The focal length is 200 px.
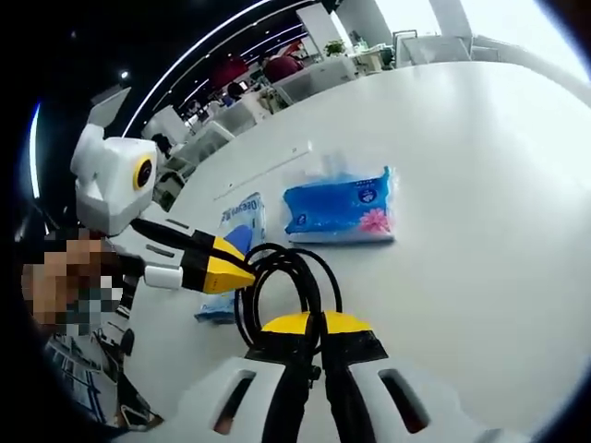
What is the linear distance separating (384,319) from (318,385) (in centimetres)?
9.6

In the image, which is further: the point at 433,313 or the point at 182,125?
the point at 182,125

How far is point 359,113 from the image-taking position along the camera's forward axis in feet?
1.532

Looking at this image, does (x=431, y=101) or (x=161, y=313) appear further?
(x=431, y=101)

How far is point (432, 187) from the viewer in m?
0.227

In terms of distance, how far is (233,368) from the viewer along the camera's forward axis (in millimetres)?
52

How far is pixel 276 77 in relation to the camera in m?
1.983

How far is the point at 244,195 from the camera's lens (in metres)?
0.442

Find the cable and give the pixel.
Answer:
(277, 286)

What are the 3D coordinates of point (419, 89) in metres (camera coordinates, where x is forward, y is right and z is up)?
(0.440, 0.343, 0.430)

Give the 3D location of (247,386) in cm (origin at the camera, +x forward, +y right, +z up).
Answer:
(4.8, -2.3, -5.7)

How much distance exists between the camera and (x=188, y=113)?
126.76 inches

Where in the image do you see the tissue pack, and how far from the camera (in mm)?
(340, 207), 228 mm

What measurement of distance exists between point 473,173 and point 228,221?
0.434 m

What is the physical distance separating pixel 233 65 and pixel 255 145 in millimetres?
3295

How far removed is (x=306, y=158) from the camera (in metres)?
0.417

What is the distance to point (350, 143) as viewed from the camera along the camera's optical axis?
37.9 cm

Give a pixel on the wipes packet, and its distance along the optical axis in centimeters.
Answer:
[242,232], 32.2 centimeters

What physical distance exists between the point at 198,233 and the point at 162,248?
48 millimetres

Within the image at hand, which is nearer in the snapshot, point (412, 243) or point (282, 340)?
point (282, 340)
